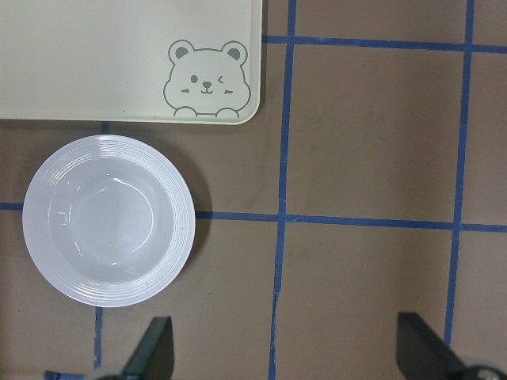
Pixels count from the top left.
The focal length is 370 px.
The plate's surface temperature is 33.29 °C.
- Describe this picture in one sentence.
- A round white plate sits on a brown surface crossed by blue lines, near a pale board or tray with a winking bear drawn on it.
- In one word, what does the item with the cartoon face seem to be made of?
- Plastic
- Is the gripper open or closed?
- It is open.
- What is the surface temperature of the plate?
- The plate's surface temperature is 33.29 °C.
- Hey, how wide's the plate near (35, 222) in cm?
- 22.3cm
